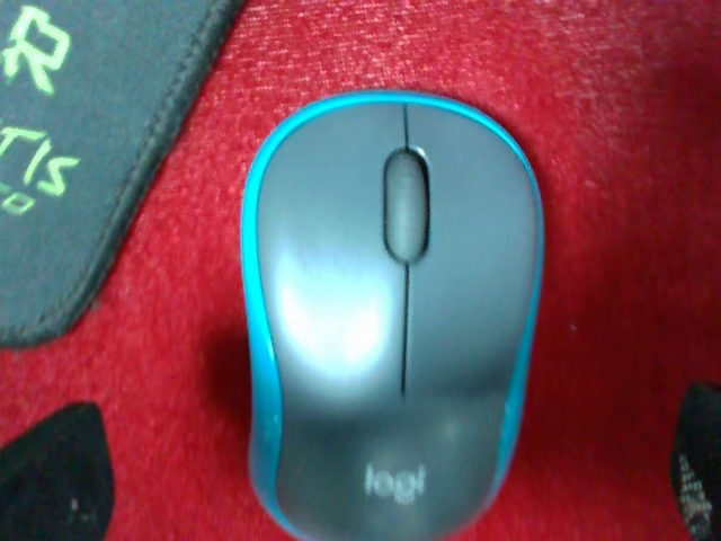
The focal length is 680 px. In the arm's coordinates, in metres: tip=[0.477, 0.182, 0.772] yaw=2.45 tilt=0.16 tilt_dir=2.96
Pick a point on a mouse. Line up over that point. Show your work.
Mouse: pixel (391, 209)
Where the gripper would land: (386, 440)
Gap right in the picture ≈ 0.001 m
Gap up in the picture ≈ 0.043 m
Picture right, in the arm's axes = (cos(yaw), sin(yaw)) = (cos(2.45), sin(2.45)) = (-0.770, 0.638)
Picture up, in the arm's axes = (-sin(yaw), cos(yaw)) = (-0.638, -0.770)
Move = gap right * picture right + gap up * picture up = 0.001 * (-0.770, 0.638) + 0.043 * (-0.638, -0.770) = (-0.028, -0.032) m
Target = tip + move = (0.477, 0.182) + (-0.028, -0.032) = (0.449, 0.150) m
Distance to move = sqrt((-0.028)^2 + (-0.032)^2) = 0.043 m
Already lined up (within 0.02 m)? 0.043 >= 0.02, so no
